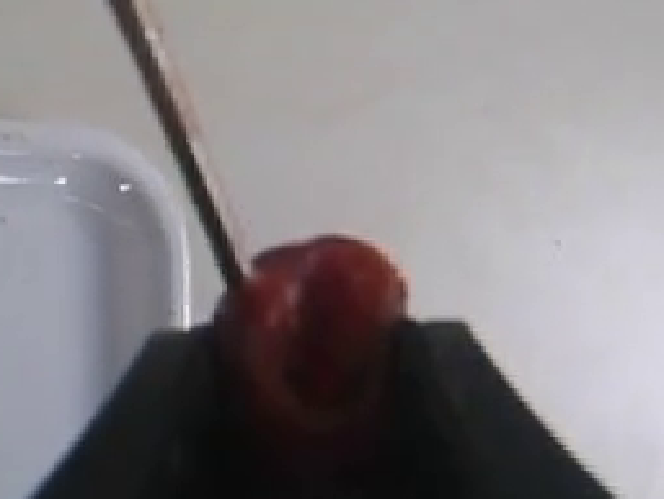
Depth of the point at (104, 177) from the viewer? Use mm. 290 millimetres.
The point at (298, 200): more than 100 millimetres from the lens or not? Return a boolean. True
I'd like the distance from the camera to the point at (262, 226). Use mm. 323 millimetres.
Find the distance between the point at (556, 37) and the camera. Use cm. 39.1 centimetres.
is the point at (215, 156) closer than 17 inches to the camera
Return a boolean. True
